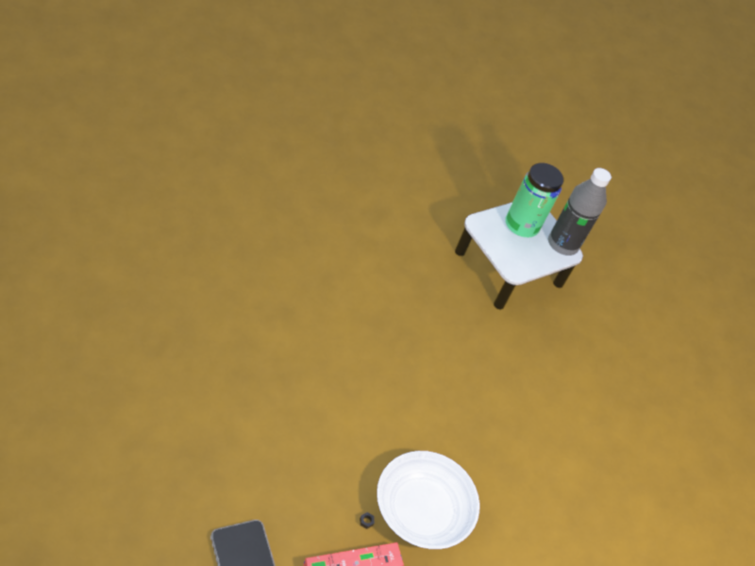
Query: Which one is more distant from the lens: the surface at (x=445, y=541) or the jar seen at (x=534, y=200)? Reply in plain English.
Result: It would be the jar seen at (x=534, y=200).
Query: Find the depth of the bowl seen at (x=427, y=500). (in feet) Reply in plain English.
Result: Approximately 4.5 ft.
Query: depth check: the surface at (x=404, y=46) beyond the surface at (x=685, y=486)? (Y/N)
Result: Y
Query: Camera distance of the bottle seen at (x=579, y=214) in feet? Reply in plain English.
Result: Maybe 5.2 ft.
Query: What's the depth of the surface at (x=442, y=461) in this frame in feet? Reply in plain English.
Result: Around 4.6 ft.
